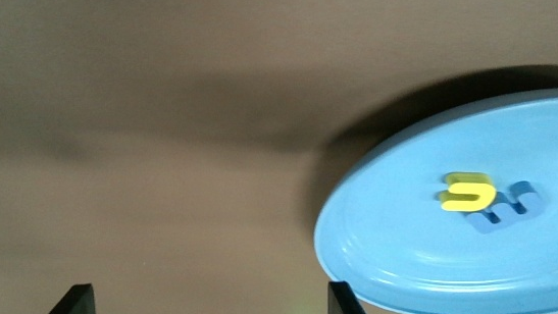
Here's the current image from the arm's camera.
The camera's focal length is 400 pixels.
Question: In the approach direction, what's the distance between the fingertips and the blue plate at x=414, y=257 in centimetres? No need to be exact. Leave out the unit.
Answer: 9

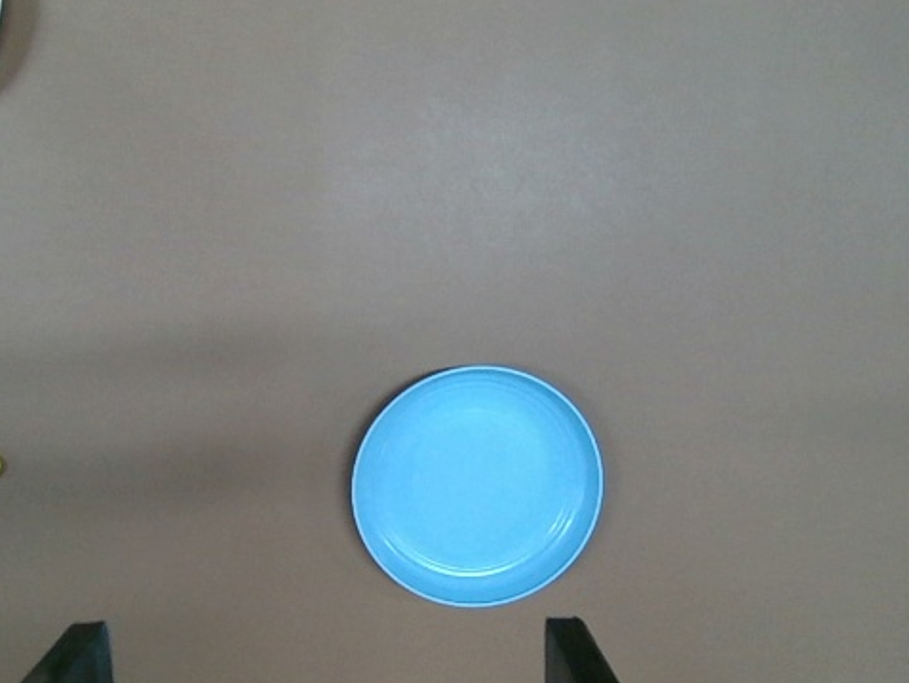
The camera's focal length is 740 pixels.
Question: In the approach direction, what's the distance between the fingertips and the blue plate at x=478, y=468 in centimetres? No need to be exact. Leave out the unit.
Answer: 42

